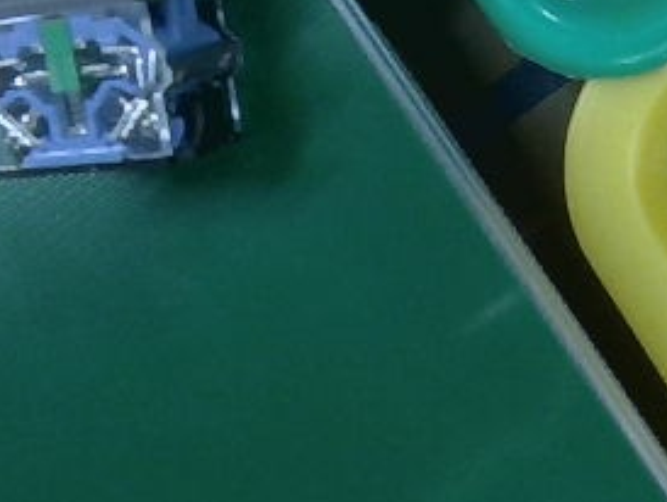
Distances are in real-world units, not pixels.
Point (441, 500) lies at a distance from point (132, 125) of about 8 centimeters.
Point (96, 135) lies at a distance from point (315, 157) of about 4 centimeters.
Point (266, 398) lies at a distance from point (217, 483) of about 2 centimeters.
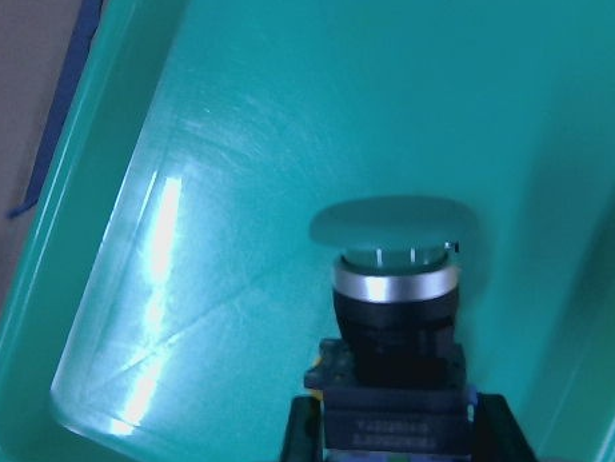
Point (96, 258) lies at a distance from point (532, 219) of about 19 centimeters.
Point (470, 329) lies at a distance from point (420, 54) of about 12 centimeters.
Point (68, 131) lies at a distance from point (111, 350) of about 10 centimeters.
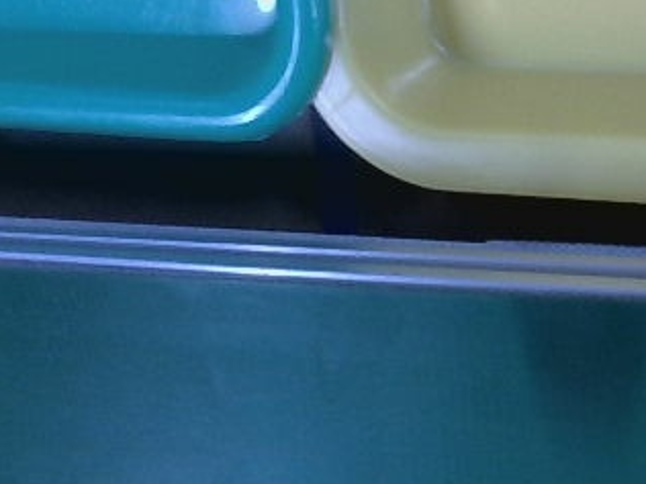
Point (262, 205) lies at a distance from point (301, 260) of about 7 centimeters.
Point (514, 374) lies at a distance from point (411, 382) of about 2 centimeters.
Point (66, 436) lies at a distance from point (43, 19) of about 11 centimeters.
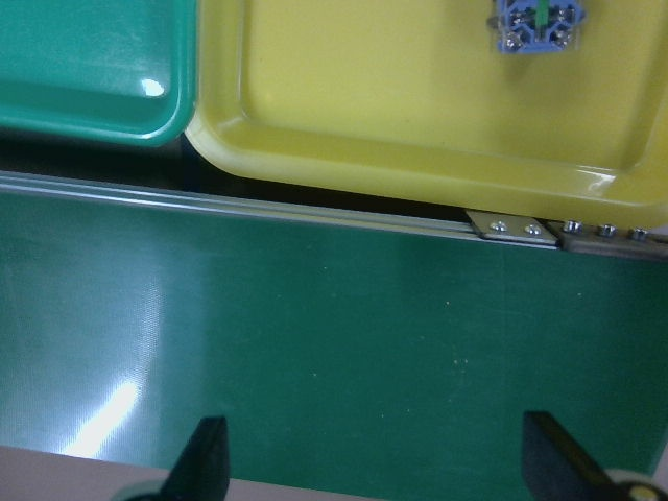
Point (412, 99) lies at a distance from point (101, 341) of about 20 centimeters.
Point (446, 407) lies at a distance from point (268, 254) of about 11 centimeters.
Point (523, 269) lies at a distance from point (31, 351) of about 24 centimeters.
